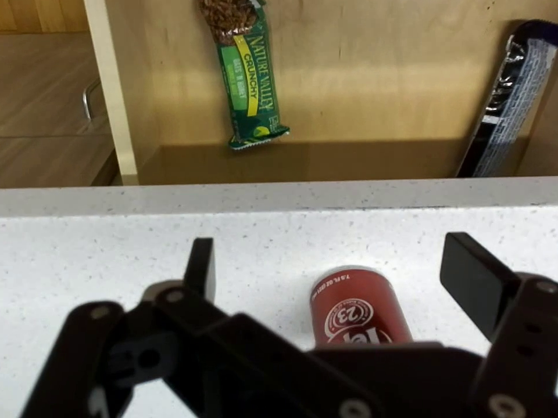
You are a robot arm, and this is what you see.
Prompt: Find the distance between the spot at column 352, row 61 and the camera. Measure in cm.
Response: Around 36.1 centimetres

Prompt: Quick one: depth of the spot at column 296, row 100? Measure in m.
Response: Around 0.376 metres

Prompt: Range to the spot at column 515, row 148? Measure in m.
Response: Around 0.408 metres

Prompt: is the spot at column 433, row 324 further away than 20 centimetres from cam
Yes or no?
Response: Yes

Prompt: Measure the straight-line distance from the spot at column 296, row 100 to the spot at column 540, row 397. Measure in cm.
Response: Around 32.9 centimetres

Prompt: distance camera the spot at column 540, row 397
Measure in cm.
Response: Around 7.4 centimetres

